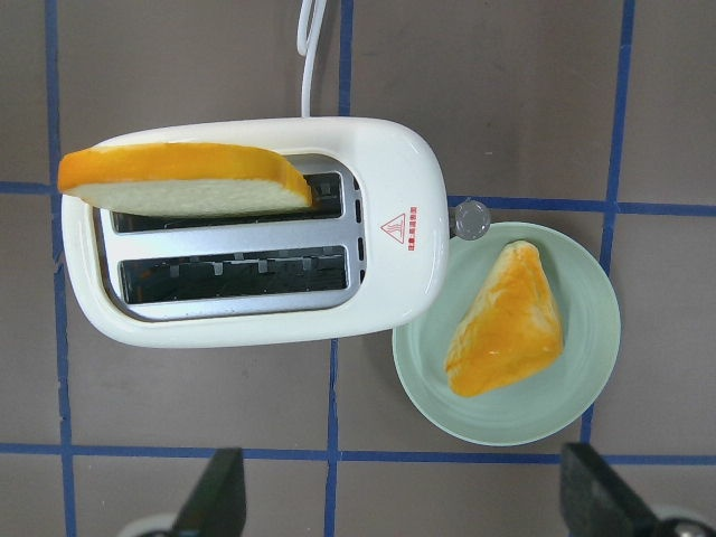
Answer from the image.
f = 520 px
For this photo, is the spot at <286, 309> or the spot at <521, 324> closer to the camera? spot at <286, 309>
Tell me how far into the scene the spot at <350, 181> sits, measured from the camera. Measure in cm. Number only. 29.5
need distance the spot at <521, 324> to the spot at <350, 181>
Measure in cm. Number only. 20.8
